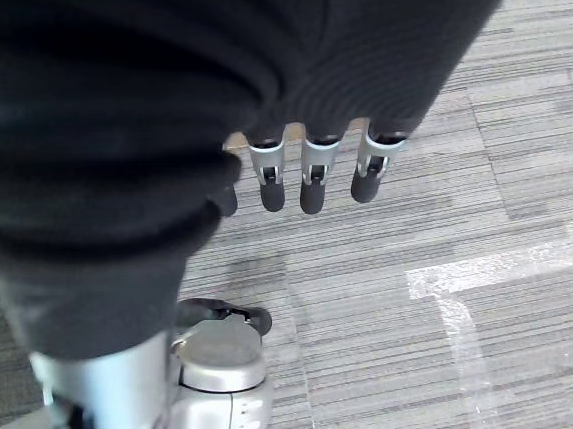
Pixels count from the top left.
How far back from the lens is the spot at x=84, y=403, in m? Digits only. 0.090
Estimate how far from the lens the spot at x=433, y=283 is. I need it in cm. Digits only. 68.5
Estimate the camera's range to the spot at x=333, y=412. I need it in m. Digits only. 0.595
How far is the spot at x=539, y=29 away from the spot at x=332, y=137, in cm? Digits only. 109.6
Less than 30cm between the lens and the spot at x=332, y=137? yep
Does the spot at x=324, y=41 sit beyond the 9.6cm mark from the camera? nope
